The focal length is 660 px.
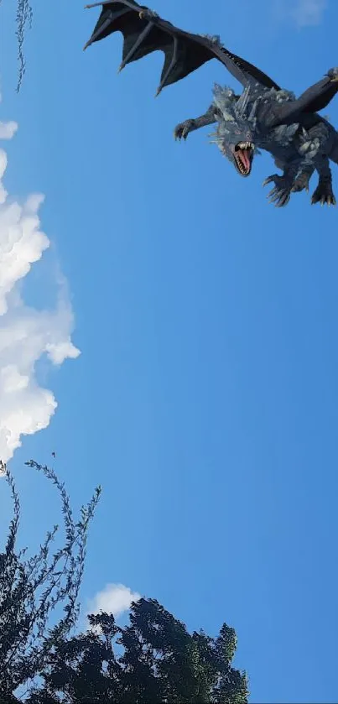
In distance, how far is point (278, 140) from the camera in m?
9.64

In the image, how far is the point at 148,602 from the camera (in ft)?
57.2

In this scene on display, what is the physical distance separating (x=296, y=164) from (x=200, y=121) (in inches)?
79.2

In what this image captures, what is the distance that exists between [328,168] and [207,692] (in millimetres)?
11302

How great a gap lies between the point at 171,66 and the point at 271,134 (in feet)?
10.7

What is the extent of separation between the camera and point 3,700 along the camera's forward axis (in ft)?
44.9

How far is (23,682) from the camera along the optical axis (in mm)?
15633

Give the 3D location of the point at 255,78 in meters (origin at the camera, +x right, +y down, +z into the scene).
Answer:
(1.39, -4.40, 10.60)

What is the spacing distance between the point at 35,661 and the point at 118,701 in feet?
9.06

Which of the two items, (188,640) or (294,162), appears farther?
(188,640)

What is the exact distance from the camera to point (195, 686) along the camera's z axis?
46.6ft

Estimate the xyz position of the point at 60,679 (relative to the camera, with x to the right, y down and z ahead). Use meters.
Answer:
(-2.52, 7.60, 15.30)

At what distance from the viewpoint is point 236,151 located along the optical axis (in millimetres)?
9375

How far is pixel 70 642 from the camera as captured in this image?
16.1 metres

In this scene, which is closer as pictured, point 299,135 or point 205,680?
point 299,135

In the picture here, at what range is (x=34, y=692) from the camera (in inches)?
603

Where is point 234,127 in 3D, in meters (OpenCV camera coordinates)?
(0.94, -3.24, 9.49)

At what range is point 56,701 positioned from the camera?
48.3 feet

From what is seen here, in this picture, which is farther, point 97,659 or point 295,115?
point 97,659

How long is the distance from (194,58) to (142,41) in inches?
39.2

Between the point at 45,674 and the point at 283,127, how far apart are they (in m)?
13.3
